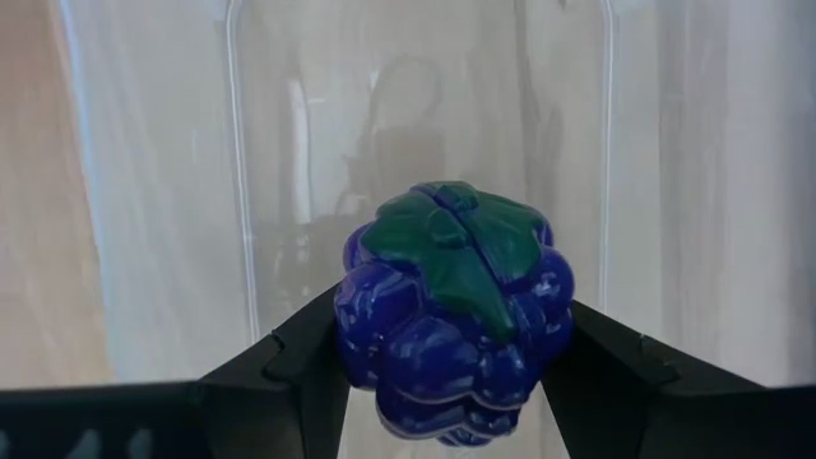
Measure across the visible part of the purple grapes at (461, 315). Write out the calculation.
Actual size ≈ 4.4 cm
Edge pixels: (337, 292), (570, 336)
Apparent size = √((570 − 337)² + (336 − 292)²) = 237 px
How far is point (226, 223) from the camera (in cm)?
13.3
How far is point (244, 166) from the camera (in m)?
0.131
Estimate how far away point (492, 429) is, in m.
0.076
